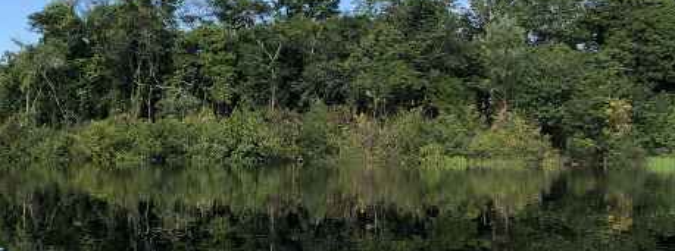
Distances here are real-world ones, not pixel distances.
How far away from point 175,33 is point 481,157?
71.6 feet

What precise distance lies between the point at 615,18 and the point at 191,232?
64122mm

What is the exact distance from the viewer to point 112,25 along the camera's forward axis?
53757mm

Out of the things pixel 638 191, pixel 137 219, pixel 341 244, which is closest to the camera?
pixel 341 244

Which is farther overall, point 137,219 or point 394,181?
point 394,181

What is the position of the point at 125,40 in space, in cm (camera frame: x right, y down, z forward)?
(-1379, -558, 5341)

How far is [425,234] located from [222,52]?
40.4 metres

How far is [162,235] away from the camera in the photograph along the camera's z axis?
16.2m

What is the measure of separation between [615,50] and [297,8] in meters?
25.2

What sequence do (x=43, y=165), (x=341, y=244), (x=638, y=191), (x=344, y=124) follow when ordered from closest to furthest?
(x=341, y=244) < (x=638, y=191) < (x=43, y=165) < (x=344, y=124)

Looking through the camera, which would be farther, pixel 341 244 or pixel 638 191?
pixel 638 191

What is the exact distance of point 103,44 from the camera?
5482 cm

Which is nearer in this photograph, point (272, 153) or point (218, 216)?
point (218, 216)

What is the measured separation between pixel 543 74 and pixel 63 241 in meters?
44.3

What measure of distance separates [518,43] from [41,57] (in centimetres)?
3145

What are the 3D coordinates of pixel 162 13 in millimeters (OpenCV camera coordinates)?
(-11686, -7480, 55033)

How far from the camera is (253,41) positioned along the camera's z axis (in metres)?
57.4

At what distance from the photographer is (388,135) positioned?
51.3m

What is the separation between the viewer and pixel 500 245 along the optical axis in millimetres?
15717

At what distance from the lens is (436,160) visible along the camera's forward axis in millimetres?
50301

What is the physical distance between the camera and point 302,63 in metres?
58.5

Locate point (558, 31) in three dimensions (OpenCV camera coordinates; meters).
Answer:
(17.88, -7.65, 70.40)

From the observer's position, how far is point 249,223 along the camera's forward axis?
1847 cm
